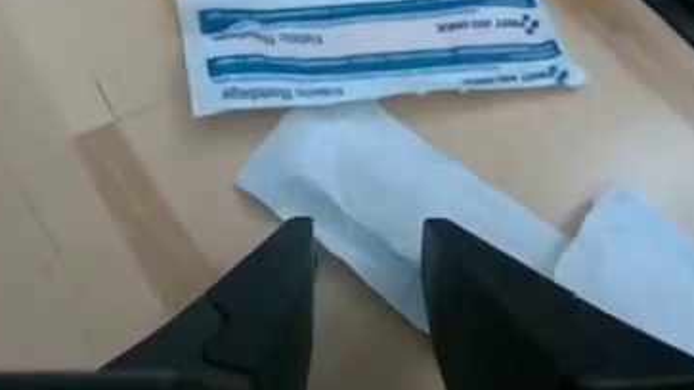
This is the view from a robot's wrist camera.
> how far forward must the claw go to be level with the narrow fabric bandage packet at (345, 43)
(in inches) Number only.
1.6
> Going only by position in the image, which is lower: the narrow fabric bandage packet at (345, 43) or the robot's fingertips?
the robot's fingertips
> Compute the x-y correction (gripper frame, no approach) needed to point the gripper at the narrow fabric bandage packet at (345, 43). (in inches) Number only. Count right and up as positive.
-0.1, 1.2
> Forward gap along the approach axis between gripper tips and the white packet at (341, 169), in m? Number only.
0.016
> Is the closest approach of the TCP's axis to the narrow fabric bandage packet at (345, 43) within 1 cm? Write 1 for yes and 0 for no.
0
